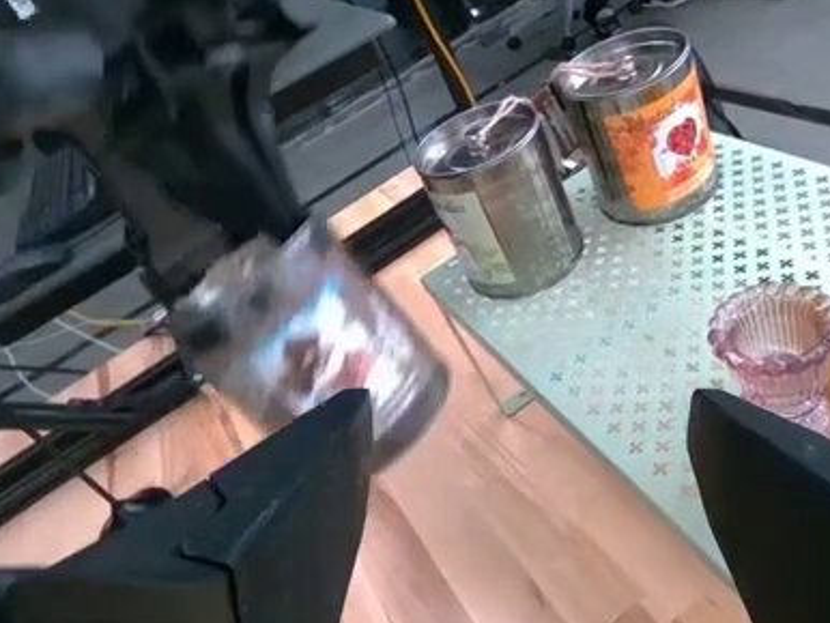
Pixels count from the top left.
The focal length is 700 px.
remaining end effector advance to the orange label at pixel (659, 134)? Give it in centimeters.
29.4
Estimate the left/right move needed to align the gripper with the orange label at pixel (659, 134). Give it in centimeters. Use signs: + is right.
8.8
